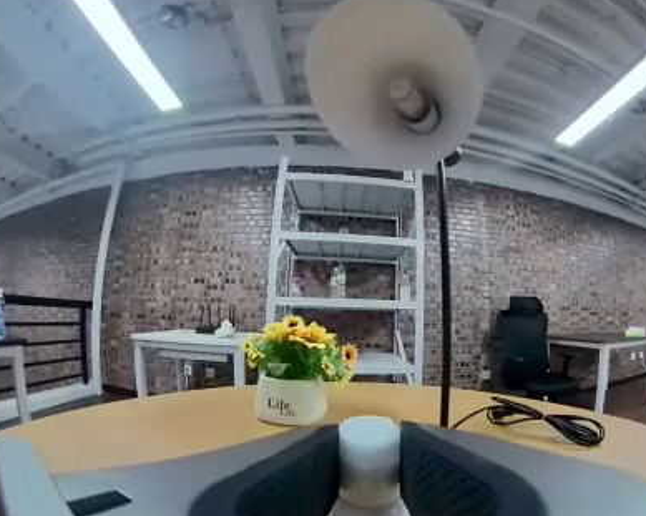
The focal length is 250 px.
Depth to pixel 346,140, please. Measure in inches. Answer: That's 9.5 in.
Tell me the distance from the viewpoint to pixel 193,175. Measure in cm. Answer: 268.3 cm from the camera.
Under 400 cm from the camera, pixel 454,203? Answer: Yes.
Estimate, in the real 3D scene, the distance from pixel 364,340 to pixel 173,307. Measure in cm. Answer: approx 188.2 cm
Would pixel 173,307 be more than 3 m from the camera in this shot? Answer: No.
